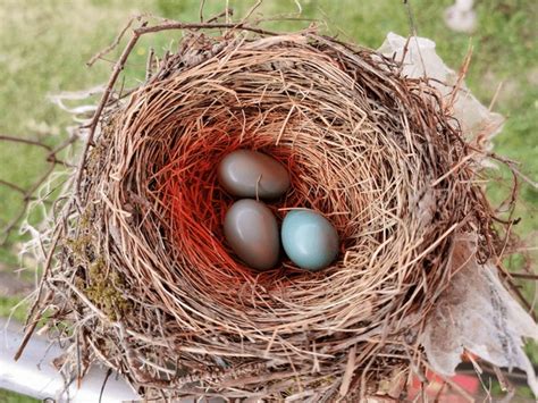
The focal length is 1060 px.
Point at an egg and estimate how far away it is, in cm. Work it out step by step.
Pixel: (252, 175)
Edge pixels: (217, 168), (288, 183)
Apparent size = sqrt((288 - 217)^2 + (183 - 168)^2) = 73 px
Physical size ≈ 2.9 cm
Depth = focal length * physical size / apparent size = 1060 * 2.9 / 73 = 42.1 cm
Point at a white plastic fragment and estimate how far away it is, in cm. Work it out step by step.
Pixel: (444, 84)
Edge pixels: (388, 33), (495, 134)
Apparent size = sqrt((495 - 388)^2 + (134 - 33)^2) = 147 px
Physical size ≈ 5.9 cm
Depth = focal length * physical size / apparent size = 1060 * 5.9 / 147 = 42.5 cm
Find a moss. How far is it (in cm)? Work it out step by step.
Pixel: (107, 290)
Edge pixels: (93, 262), (119, 316)
Apparent size = sqrt((119 - 93)^2 + (316 - 262)^2) = 60 px
Physical size ≈ 2.0 cm
Depth = focal length * physical size / apparent size = 1060 * 2.0 / 60 = 35.3 cm
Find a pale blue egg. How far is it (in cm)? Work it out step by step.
Pixel: (309, 240)
Edge pixels: (289, 211), (328, 265)
Apparent size = sqrt((328 - 289)^2 + (265 - 211)^2) = 67 px
Physical size ≈ 2.5 cm
Depth = focal length * physical size / apparent size = 1060 * 2.5 / 67 = 39.6 cm
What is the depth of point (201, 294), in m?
0.378
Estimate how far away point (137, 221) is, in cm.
37.9
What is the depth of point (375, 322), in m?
0.358
